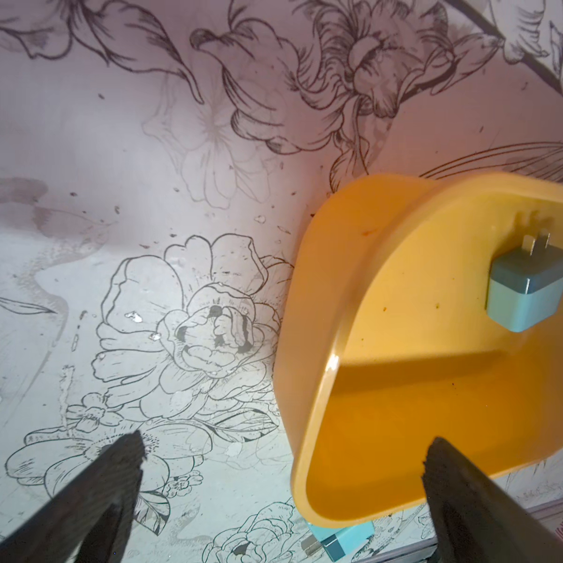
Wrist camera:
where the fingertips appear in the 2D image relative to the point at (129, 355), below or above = below
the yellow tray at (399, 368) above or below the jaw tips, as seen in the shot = above
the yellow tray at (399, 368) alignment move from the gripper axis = 3.2 inches right, 2.7 inches down
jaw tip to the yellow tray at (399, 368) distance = 6.1 inches
